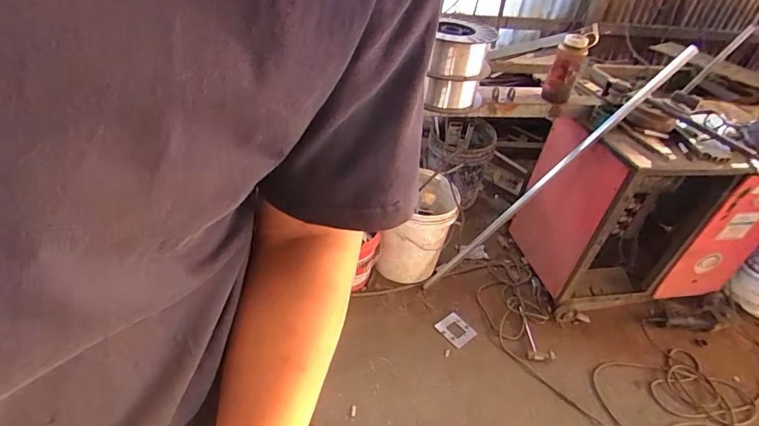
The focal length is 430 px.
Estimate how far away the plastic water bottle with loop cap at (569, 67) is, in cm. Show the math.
Edge pixels: (591, 30), (553, 104)
Actual size ≈ 25.5 cm
Size in the image = √((591 - 553)² + (104 - 30)²) = 83 px
Distance = focal length × actual size / size in the image = 430 × 25.5 / 83 = 132.1 cm
